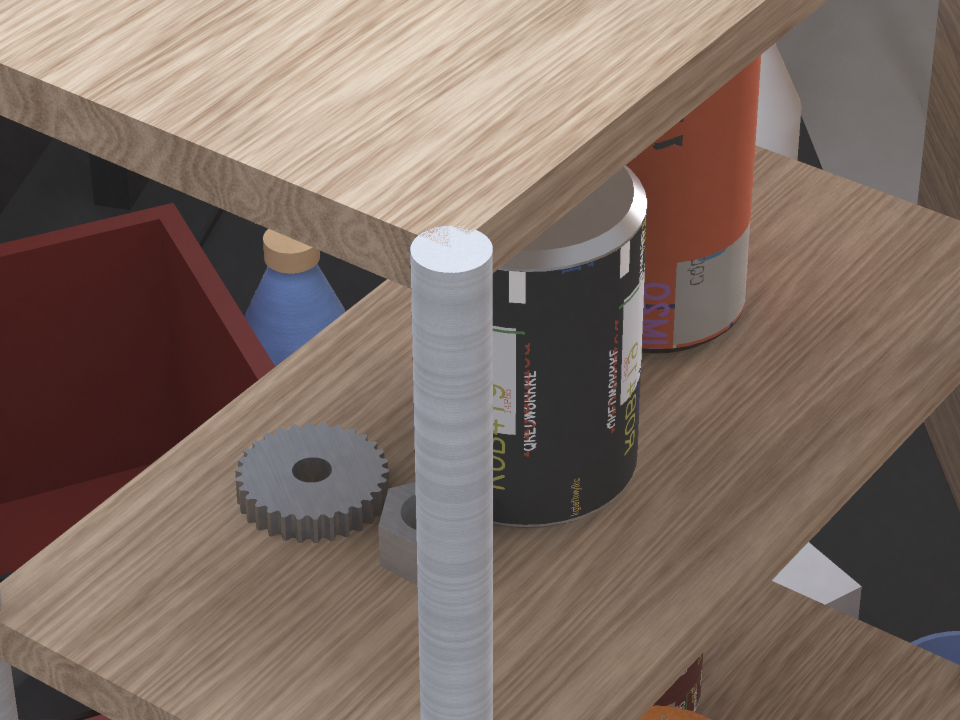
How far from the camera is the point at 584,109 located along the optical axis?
732 millimetres

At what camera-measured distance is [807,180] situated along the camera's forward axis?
109.1cm

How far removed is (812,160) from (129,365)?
536 mm

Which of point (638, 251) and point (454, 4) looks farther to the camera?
point (638, 251)

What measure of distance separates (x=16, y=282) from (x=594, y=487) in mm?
692

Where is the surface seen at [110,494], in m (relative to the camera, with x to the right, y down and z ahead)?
(-0.211, 0.077, 1.636)

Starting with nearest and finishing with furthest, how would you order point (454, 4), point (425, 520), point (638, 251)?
point (425, 520)
point (454, 4)
point (638, 251)

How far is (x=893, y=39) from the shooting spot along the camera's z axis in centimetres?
337.9

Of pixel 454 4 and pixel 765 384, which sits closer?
pixel 454 4

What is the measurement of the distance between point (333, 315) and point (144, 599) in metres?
0.66

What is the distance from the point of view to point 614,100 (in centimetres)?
73.5

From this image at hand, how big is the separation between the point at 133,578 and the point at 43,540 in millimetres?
707

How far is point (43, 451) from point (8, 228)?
26.2 centimetres

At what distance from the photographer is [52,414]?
1.61 meters

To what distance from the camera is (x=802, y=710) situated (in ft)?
3.83

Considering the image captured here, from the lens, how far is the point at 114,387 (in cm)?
161.5

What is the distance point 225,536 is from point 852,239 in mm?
277

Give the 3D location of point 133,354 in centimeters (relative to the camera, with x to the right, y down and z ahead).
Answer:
(-19.5, -0.3, 160.7)

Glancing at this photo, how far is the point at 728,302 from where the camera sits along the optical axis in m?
1.00

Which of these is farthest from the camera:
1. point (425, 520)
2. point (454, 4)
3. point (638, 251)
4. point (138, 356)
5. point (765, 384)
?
point (138, 356)

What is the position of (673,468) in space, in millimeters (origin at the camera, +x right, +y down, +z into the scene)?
(64, 36, 954)

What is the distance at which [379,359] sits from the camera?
3.288 ft
